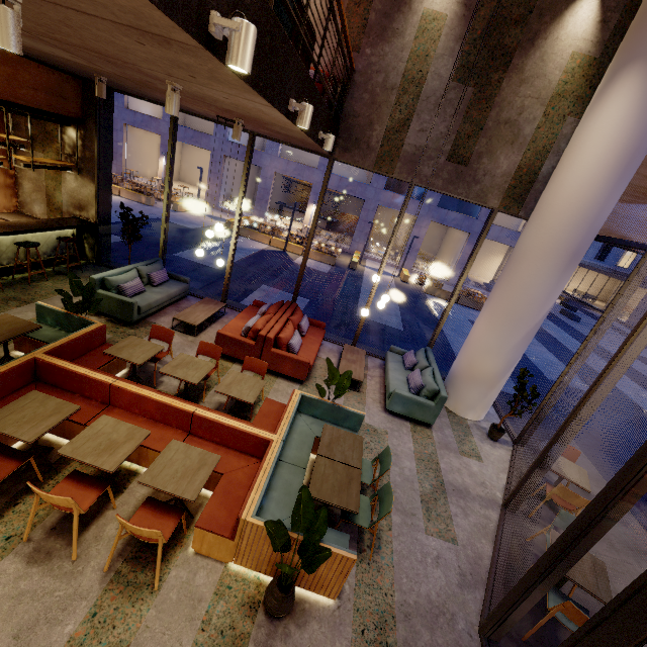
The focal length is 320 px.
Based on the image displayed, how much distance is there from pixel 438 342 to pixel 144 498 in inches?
449

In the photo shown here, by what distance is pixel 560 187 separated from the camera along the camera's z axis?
19.7 feet

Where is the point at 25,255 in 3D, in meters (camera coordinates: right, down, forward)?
(-7.39, -1.69, 8.03)

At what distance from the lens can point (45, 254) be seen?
336 inches

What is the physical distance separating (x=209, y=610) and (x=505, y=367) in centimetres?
676

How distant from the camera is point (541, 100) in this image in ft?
21.7

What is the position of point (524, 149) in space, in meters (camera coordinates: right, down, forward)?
(4.32, -3.75, 6.96)

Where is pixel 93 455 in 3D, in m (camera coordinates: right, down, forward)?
(-2.49, 1.43, 3.50)

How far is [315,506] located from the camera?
456 centimetres

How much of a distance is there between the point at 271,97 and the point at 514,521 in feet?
22.8

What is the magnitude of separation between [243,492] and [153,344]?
10.0 feet

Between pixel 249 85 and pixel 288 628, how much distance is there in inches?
202

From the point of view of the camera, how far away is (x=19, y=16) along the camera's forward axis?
223 centimetres

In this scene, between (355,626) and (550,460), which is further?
(550,460)

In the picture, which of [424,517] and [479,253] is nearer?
[424,517]

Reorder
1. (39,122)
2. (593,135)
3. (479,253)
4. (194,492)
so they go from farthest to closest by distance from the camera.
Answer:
1. (479,253)
2. (39,122)
3. (593,135)
4. (194,492)

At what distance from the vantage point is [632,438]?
33.6 ft

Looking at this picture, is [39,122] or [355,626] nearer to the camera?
[355,626]

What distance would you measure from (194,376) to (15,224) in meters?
6.33

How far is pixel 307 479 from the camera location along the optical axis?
16.2 feet

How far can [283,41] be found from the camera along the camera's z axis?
10.2ft

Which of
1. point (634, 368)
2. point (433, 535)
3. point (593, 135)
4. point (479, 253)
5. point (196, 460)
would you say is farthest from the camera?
point (479, 253)

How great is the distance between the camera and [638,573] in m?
5.11
